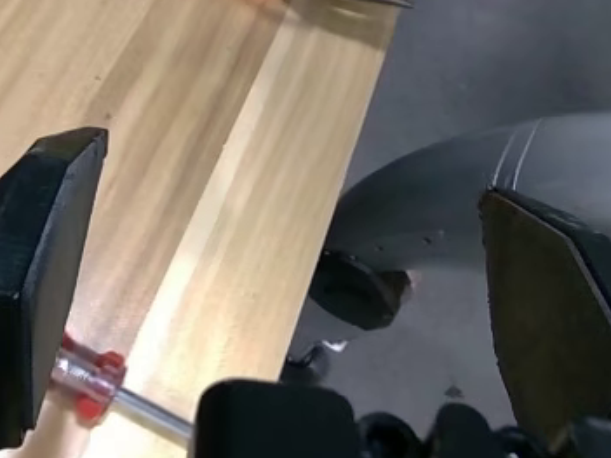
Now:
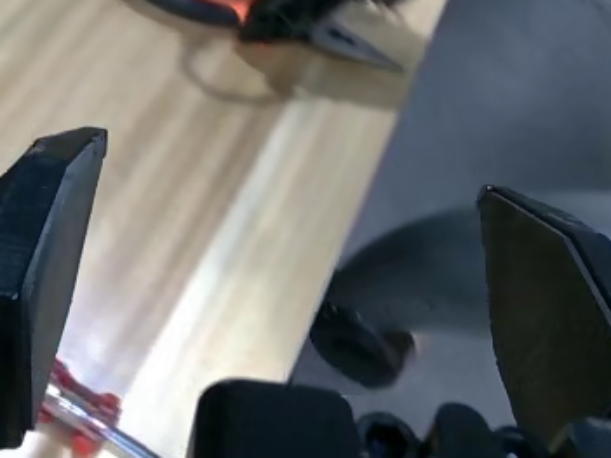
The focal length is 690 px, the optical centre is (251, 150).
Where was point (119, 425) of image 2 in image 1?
[124, 384]
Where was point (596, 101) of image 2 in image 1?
[565, 32]
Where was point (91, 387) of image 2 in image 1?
[93, 347]
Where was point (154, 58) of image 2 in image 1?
out of view
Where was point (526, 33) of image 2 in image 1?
out of view
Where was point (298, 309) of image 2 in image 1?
[303, 250]
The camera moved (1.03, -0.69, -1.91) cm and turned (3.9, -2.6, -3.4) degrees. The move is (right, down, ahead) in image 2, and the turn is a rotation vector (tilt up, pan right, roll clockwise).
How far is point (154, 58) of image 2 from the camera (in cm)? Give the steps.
Same point in image 1: out of view, so can't triangulate
Depth ≈ 34.4 cm
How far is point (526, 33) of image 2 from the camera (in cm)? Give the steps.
Same point in image 1: out of view, so can't triangulate
Depth ≈ 133.5 cm
